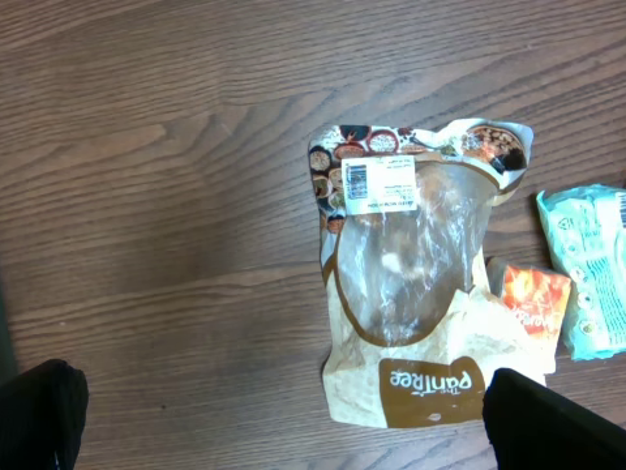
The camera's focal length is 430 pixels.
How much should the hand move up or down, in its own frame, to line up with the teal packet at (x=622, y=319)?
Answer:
Down by 4.2 inches.
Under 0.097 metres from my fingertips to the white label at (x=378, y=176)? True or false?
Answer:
False
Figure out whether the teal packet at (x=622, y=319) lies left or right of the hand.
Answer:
Right.
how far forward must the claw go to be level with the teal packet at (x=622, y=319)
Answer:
Approx. 6.5 inches.
